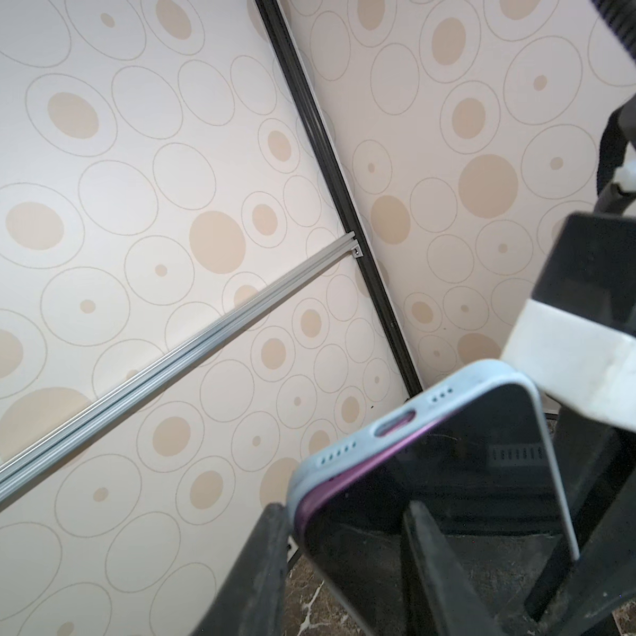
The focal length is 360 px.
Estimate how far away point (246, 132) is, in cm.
69.9
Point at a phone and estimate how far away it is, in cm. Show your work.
Location: (460, 451)
Edge pixels: (304, 551), (552, 449)
Size in the image = sqrt((552 - 304)^2 + (551 - 449)^2) = 268 px
Physical size: about 7.2 cm
Depth = focal length * physical size / size in the image = 360 * 7.2 / 268 = 9.7 cm
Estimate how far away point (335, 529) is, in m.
0.087
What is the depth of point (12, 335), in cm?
45.2
